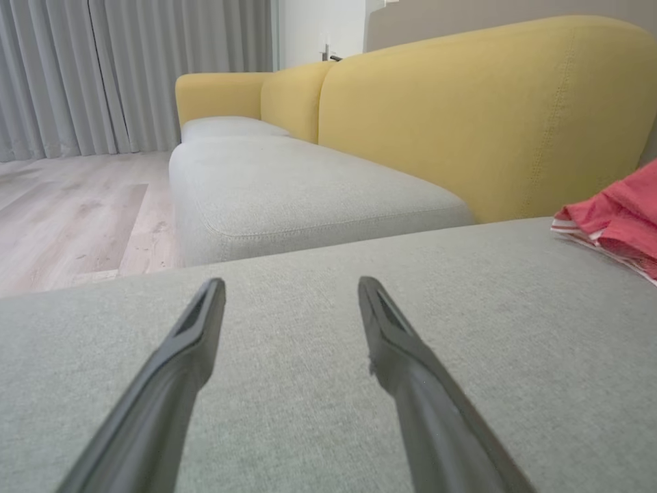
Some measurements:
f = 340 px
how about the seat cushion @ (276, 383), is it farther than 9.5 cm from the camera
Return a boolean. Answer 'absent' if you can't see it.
true
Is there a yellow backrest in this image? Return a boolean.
true
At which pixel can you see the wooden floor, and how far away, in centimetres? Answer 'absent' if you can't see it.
(22, 218), 141.9 cm
